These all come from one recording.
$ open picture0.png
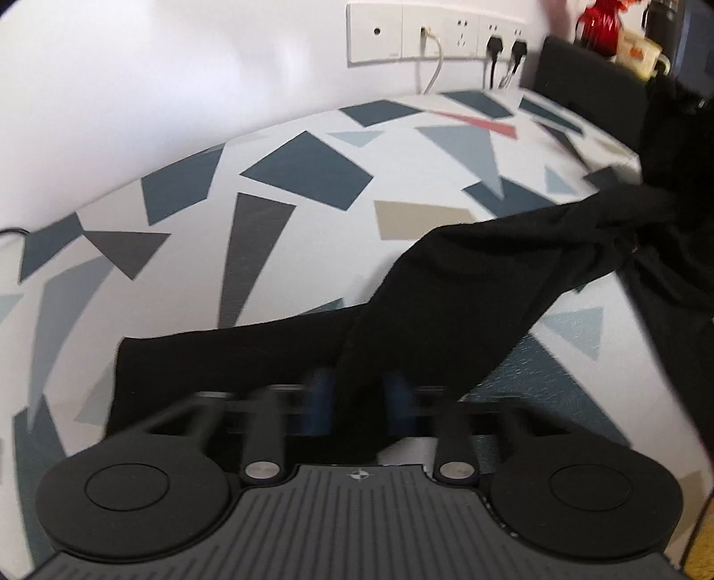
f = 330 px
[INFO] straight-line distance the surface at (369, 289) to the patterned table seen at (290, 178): 16.1cm.
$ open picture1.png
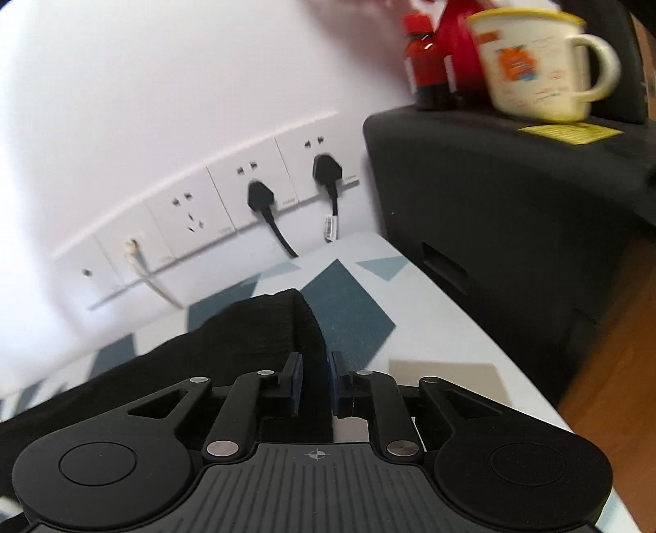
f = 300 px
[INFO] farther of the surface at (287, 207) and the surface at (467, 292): The surface at (287, 207).
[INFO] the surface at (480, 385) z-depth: 17.4cm.
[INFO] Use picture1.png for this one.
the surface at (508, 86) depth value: 15.0cm.
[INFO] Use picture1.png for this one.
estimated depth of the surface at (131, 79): 24.3cm.
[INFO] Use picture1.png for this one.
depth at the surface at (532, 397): 15.0cm.
